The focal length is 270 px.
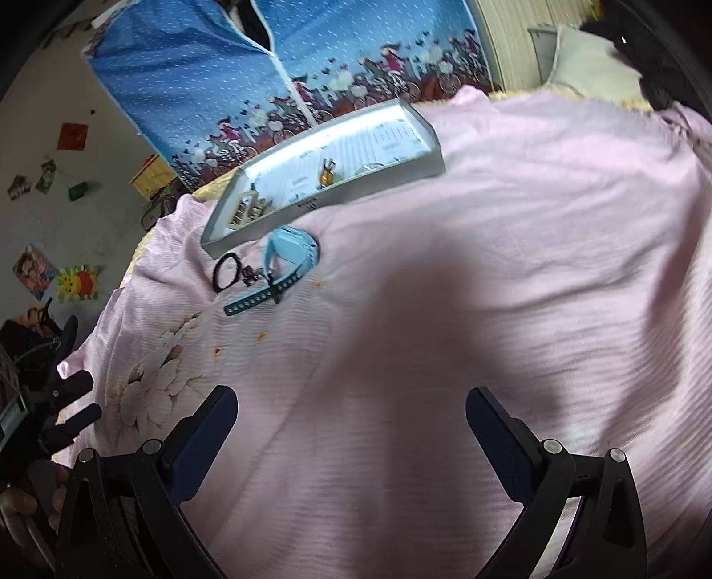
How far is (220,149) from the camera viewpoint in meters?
0.988

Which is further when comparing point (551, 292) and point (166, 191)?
point (166, 191)

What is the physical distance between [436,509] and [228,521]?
0.452 ft

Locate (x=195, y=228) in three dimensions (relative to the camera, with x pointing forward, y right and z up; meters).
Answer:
(0.450, -0.302, 0.158)

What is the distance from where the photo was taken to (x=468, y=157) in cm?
26.3

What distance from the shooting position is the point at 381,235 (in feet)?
0.789

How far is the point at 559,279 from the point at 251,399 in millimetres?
224

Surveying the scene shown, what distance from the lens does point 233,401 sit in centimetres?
9.9

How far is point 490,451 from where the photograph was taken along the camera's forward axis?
79 mm

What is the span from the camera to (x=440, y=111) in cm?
31.1

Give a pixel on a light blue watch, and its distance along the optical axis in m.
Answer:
(287, 262), 0.279 m

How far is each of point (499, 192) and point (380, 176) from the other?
0.128m

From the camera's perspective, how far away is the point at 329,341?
0.188 meters

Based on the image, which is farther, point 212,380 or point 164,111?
point 164,111

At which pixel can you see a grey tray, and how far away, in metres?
(356,182), 0.279 metres

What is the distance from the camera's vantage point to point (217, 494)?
14.5 cm

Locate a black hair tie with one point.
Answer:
[226,278]

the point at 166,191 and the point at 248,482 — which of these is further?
the point at 166,191

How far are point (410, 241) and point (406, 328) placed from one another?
0.083 metres

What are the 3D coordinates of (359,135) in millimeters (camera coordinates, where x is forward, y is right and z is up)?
(399, 13, 298)
